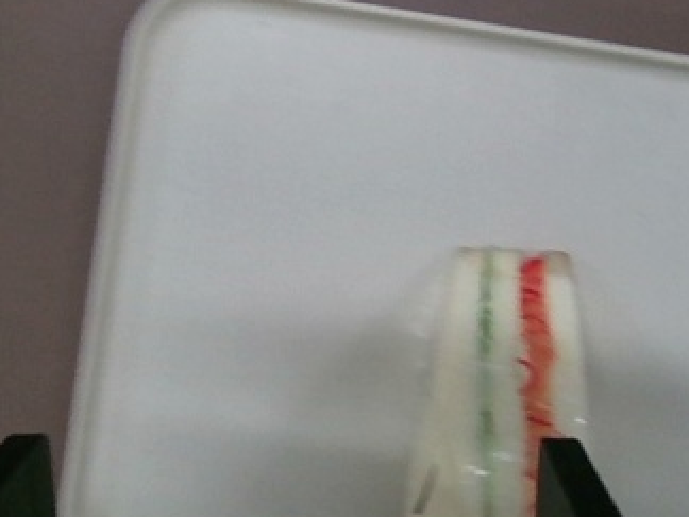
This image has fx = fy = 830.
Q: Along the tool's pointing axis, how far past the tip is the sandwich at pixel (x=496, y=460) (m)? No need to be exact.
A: Approx. 0.18 m.
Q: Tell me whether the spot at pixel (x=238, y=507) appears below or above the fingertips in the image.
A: Below.
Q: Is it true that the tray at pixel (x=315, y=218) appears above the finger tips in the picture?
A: Yes.
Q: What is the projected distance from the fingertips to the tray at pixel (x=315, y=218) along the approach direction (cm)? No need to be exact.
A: Approx. 20 cm.
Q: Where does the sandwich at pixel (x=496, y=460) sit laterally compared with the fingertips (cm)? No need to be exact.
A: 7 cm to the right.
